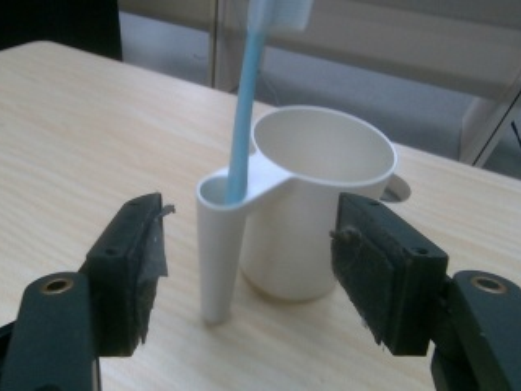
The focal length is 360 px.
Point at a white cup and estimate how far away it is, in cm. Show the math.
Pixel: (324, 155)
Edge pixels: (220, 321), (331, 110)
Apparent size = sqrt((331 - 220)^2 + (321 - 110)^2) = 238 px
Physical size: about 13.9 cm
Depth = focal length * physical size / apparent size = 360 * 13.9 / 238 = 21.0 cm
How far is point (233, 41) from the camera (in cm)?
144.6
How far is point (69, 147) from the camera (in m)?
0.333
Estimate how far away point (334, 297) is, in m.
0.223
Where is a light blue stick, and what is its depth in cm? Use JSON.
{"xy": [236, 191], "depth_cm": 14.6}
